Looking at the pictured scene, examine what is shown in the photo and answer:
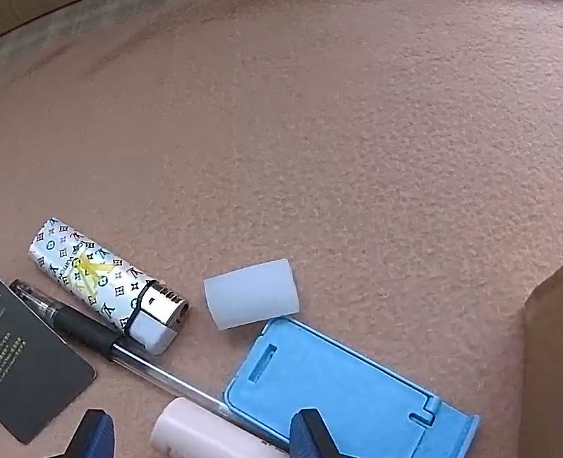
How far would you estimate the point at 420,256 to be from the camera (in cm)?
14.9

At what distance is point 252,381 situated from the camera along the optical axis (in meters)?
0.131

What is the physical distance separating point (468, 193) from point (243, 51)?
125 mm

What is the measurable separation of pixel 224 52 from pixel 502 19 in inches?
5.92

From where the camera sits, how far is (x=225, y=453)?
0.114 meters

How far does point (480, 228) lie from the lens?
150 millimetres

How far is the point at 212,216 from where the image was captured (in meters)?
0.170

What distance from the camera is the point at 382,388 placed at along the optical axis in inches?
5.02

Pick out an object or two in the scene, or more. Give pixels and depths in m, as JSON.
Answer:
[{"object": "blue phone stand", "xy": [346, 404], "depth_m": 0.125}]

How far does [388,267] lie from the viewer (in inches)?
5.90

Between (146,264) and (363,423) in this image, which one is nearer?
(363,423)

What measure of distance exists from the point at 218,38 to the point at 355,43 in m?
0.071

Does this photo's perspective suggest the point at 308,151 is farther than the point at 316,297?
Yes

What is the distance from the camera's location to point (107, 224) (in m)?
0.178

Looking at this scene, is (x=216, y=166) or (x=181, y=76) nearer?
(x=216, y=166)

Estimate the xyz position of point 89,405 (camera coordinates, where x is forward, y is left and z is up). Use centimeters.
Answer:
(14.5, 7.2, -6.7)

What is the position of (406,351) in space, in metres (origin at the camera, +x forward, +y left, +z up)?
(0.137, -0.042, -0.038)

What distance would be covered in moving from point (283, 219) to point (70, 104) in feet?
0.477
